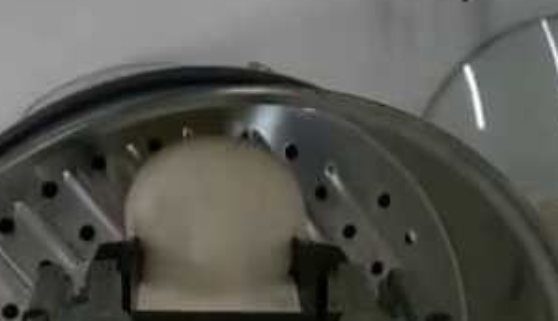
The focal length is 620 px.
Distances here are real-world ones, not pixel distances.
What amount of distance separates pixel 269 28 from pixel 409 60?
11.3 cm

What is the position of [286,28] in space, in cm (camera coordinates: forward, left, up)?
(42.8, -0.4, 9.1)

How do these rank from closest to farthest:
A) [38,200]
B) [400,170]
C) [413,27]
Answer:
1. [38,200]
2. [400,170]
3. [413,27]

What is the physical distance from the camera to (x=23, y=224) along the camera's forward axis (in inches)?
9.51

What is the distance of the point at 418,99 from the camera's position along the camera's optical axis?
1.568 feet

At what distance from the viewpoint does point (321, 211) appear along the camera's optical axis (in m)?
0.294

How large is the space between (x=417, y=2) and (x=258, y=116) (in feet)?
0.793

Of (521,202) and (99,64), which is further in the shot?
(99,64)

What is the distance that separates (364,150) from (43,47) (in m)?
0.211

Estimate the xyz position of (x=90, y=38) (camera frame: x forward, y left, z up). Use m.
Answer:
(0.379, 0.121, 0.078)

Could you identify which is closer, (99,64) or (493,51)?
(99,64)

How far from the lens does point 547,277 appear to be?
268 mm

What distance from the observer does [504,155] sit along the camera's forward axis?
20.30 inches

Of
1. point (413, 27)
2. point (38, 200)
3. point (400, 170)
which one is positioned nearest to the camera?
point (38, 200)

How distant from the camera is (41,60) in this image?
1.214 ft

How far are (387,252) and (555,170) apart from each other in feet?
0.938

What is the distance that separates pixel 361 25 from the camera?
44.9 centimetres

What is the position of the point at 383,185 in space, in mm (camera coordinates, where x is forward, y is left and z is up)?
(302, -47, -11)

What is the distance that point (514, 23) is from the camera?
1.631ft

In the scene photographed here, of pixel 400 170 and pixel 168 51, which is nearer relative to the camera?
pixel 400 170

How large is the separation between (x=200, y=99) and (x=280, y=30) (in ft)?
0.696

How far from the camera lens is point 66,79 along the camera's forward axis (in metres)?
0.377

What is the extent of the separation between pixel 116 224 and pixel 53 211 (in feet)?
0.088
